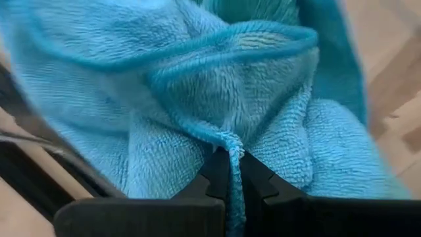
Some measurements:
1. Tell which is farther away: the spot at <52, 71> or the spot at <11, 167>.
The spot at <11, 167>, it's more distant.
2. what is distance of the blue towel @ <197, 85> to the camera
Its depth is about 0.101 m.
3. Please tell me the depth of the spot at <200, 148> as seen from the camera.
I'd say 0.104 m.
